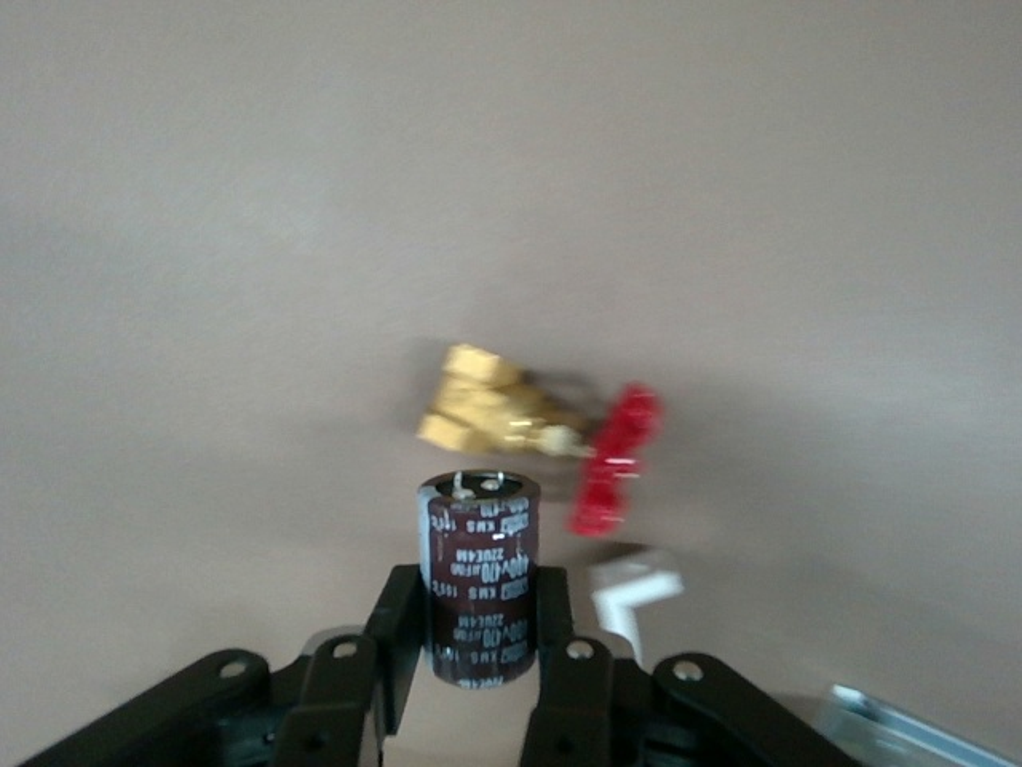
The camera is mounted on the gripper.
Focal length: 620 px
- the small dark-brown can-shaped capacitor end-to-end length: 52 mm.
- the small dark-brown can-shaped capacitor width: 27 mm.
- camera-to-small dark-brown can-shaped capacitor distance: 144 mm.
